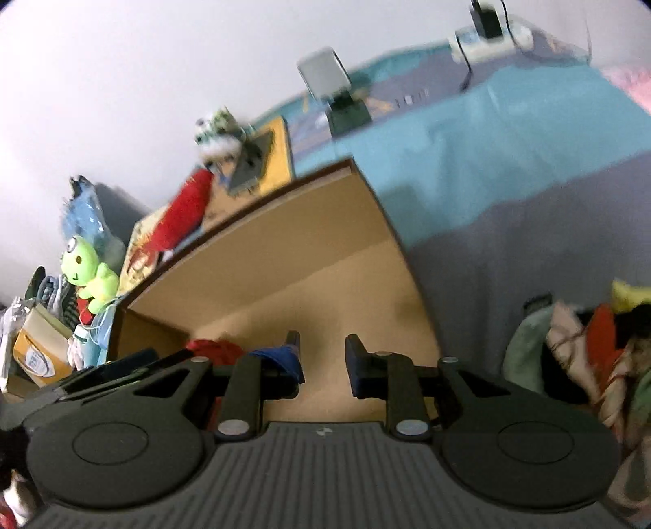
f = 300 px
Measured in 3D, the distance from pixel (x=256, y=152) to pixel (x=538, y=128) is 457mm.
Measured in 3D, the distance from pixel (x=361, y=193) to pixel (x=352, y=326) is 118mm.
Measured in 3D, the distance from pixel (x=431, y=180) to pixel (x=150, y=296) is 342mm.
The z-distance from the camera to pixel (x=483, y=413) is 61mm.
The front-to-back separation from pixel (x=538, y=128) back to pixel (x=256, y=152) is 243mm.
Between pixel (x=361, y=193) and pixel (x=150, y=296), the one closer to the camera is pixel (x=361, y=193).
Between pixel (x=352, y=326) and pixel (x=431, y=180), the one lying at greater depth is pixel (x=431, y=180).
